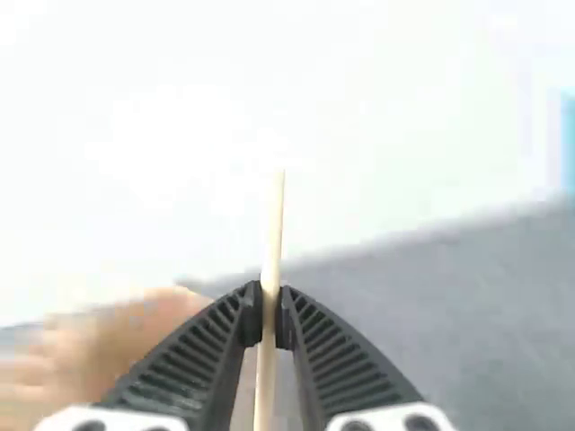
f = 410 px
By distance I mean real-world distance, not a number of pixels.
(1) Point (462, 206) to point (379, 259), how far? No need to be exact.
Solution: Measured point to point, point (462, 206) and point (379, 259) are 6 in apart.
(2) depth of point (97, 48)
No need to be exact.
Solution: In camera coordinates, point (97, 48) has a depth of 16 in.
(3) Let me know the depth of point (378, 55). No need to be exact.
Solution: Along the camera's viewing axis, point (378, 55) is 17 in out.
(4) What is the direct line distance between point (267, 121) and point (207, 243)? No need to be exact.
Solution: The estimated distance from point (207, 243) to point (267, 121) is 7 in.
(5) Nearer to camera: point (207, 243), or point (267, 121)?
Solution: Of the two, point (207, 243) and point (267, 121), the one nearest the camera is point (267, 121).
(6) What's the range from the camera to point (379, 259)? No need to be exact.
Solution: The distance from the camera to point (379, 259) is 18 in.
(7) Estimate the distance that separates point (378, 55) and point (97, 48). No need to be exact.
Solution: Between point (378, 55) and point (97, 48), the distance is 11 in.
